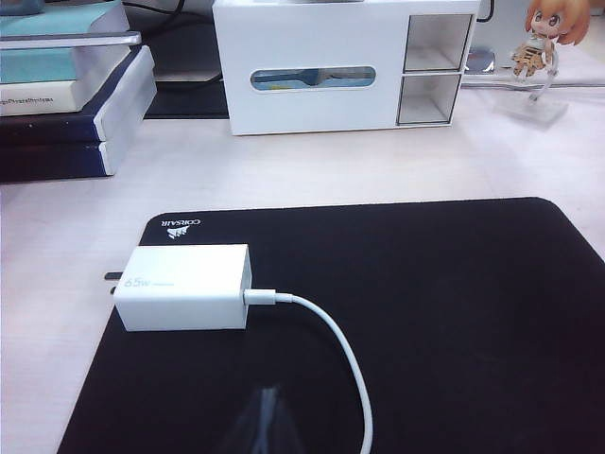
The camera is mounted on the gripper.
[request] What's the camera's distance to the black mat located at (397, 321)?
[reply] About 25.0 cm from the camera.
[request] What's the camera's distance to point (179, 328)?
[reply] About 24.7 cm from the camera.
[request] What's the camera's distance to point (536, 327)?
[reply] About 24.5 cm from the camera.
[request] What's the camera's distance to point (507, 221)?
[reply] About 32.4 cm from the camera.
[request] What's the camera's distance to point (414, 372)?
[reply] About 22.3 cm from the camera.
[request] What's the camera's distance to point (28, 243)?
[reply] About 31.5 cm from the camera.
